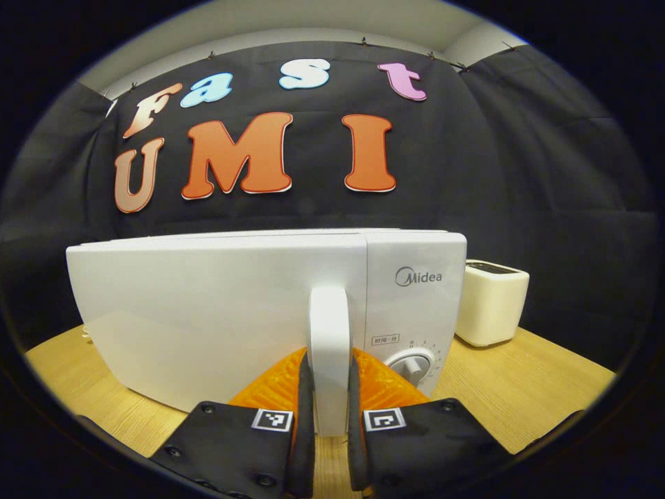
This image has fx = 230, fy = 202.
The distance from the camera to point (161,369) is 0.129 meters.
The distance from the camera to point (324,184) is 0.653 meters.
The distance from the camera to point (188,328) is 0.127 meters.
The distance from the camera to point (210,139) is 0.587 meters.
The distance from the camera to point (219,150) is 0.598 meters.
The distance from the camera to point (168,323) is 0.126 meters.
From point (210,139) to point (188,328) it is 0.742 meters.
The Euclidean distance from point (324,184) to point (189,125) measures 0.587 meters.
